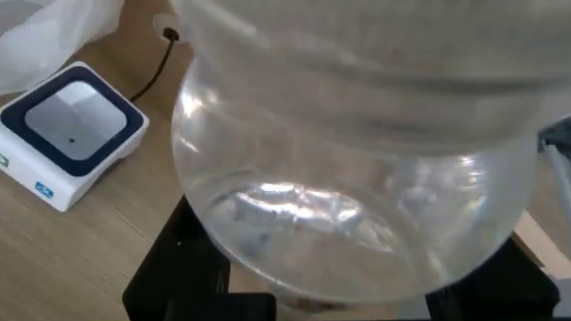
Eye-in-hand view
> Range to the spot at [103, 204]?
35.8 cm
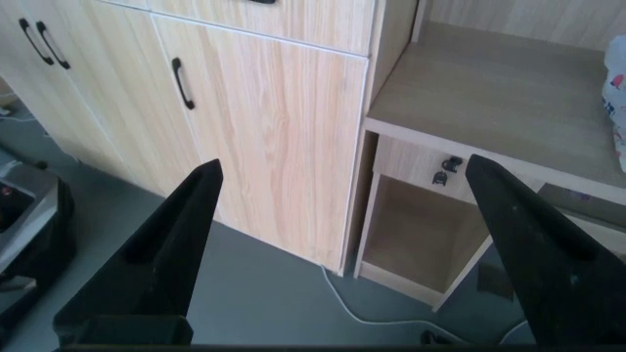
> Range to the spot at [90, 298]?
7.2 cm
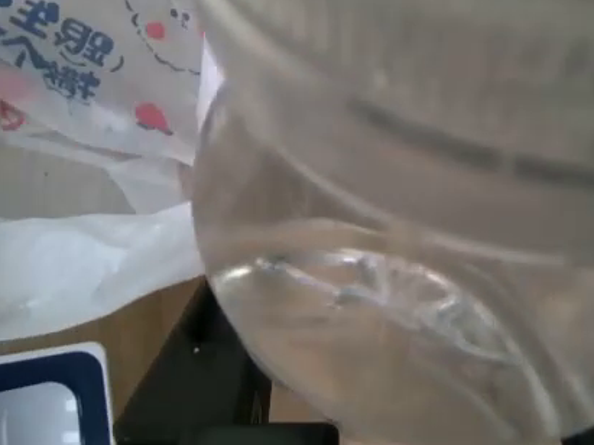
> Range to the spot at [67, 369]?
23.7 cm
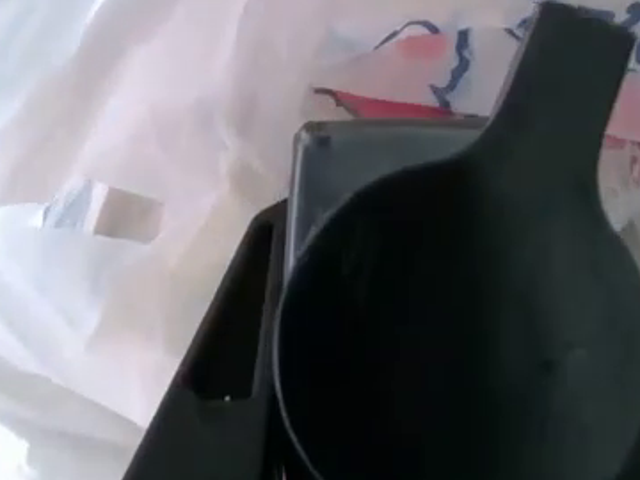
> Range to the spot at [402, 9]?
18.8 cm
